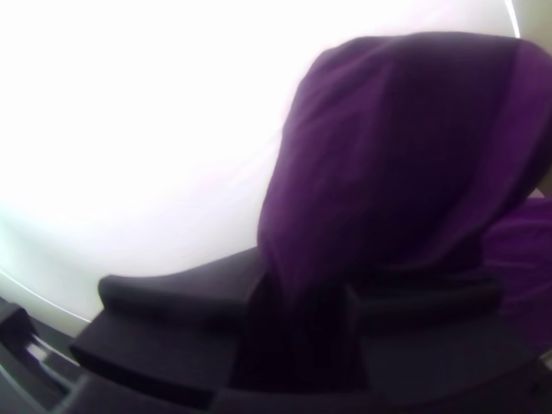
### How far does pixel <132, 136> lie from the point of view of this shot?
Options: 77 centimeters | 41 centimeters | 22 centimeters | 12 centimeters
41 centimeters

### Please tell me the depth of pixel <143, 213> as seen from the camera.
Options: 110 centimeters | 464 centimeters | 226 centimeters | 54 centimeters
54 centimeters

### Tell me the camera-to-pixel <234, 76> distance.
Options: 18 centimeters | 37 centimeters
37 centimeters

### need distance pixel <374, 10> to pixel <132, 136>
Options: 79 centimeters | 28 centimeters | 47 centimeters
47 centimeters

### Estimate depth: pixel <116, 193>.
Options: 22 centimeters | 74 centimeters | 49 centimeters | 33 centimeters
49 centimeters

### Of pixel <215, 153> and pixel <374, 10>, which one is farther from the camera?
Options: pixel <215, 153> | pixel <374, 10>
pixel <215, 153>

